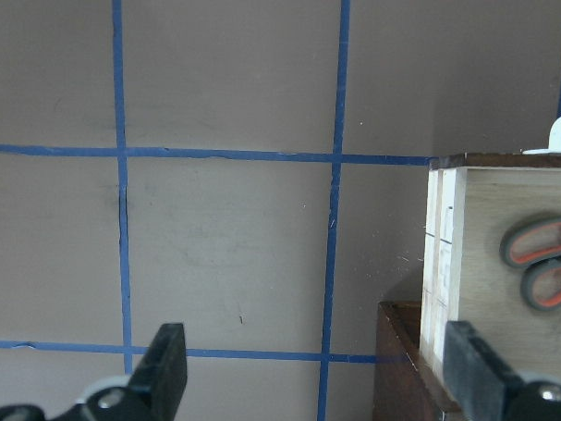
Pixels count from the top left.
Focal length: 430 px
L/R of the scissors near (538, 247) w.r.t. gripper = right
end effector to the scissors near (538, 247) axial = 21.5 cm
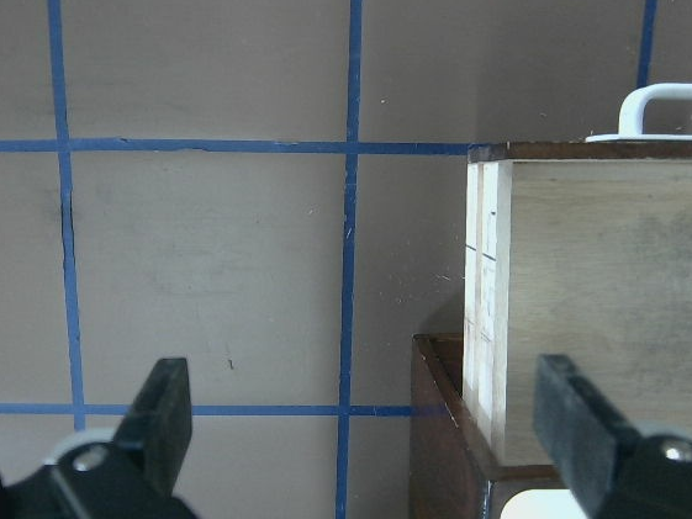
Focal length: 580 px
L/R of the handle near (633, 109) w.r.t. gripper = right
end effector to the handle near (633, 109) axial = 20.0 cm
